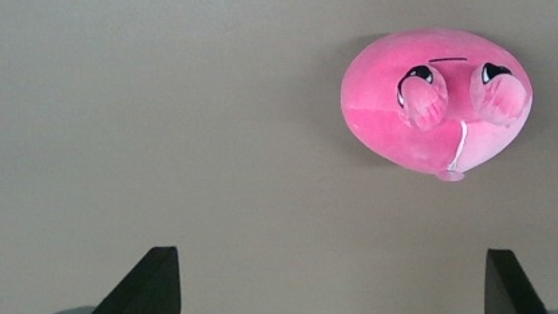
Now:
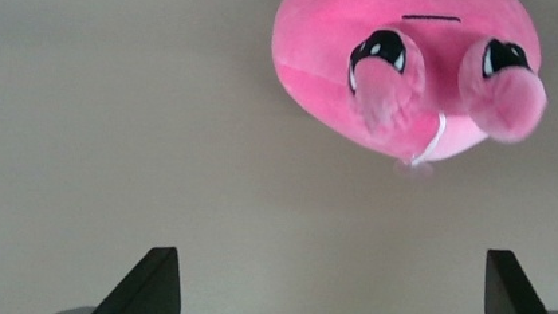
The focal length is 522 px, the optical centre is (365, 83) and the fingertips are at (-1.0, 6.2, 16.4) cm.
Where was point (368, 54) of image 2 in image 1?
[408, 79]
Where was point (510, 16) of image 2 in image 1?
[502, 57]
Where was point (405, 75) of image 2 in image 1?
[433, 85]
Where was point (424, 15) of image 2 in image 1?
[443, 58]
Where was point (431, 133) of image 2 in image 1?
[457, 139]
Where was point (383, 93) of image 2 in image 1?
[420, 94]
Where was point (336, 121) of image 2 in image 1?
[391, 145]
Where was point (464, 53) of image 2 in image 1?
[471, 75]
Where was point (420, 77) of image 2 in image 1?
[443, 89]
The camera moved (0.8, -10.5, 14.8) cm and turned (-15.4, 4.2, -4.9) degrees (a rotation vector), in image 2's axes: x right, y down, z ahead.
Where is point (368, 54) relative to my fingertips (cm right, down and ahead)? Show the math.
Same point in image 1: (408, 79)
Lens distortion: small
Without the rotation = (408, 79) rotated by (15.4, -4.2, 4.9) degrees = (377, -62)
Disparity in y = -62 − 54 = -116 px
Pixels from centre = -62 − 83 = -145 px
Depth = (focal length × move down − pixels from centre × move ahead) ÷ disparity = (522 × (-10.5) − (-145) × 14.8) ÷ (-116) = (-5481 − (-2146)) ÷ (-116) = -3335 ÷ (-116) = 28.8 cm
Right of the camera = (x − centre x) × depth ÷ focal length = (368 − 365) × 28.8 ÷ 522 = 0.2 cm
Down from the camera = (y − centre y) × depth ÷ focal length = (54 − 83) × 28.8 ÷ 522 = -1.6 cm
From the fingertips = (right, down, depth) − fingertips = (0.2, -1.6, 28.8) − (-1.0, 6.2, 16.4) = (1.2, -7.8, 12.4) cm
Between the fingers? no
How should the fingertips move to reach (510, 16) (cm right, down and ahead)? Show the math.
Same point in image 1: (502, 57)
Lens distortion: small
Without the rotation = (502, 57) rotated by (15.4, -4.2, 4.9) degrees = (475, -76)
Disparity in y = -76 − 16 = -92 px
Pixels from centre = -76 − 83 = -159 px
Depth = (focal length × move down − pixels from centre × move ahead) ÷ disparity = (522 × (-10.5) − (-159) × 14.8) ÷ (-92) = (-5481 − (-2353.2)) ÷ (-92) = -3127.8 ÷ (-92) = 34.0 cm
Right of the camera = (x − centre x) × depth ÷ focal length = (510 − 365) × 34.0 ÷ 522 = 9.4 cm
Down from the camera = (y − centre y) × depth ÷ focal length = (16 − 83) × 34.0 ÷ 522 = -4.4 cm
From the fingertips = (right, down, depth) − fingertips = (9.4, -4.4, 34.0) − (-1.0, 6.2, 16.4) = (10.4, -10.6, 17.6) cm
Between the fingers? no
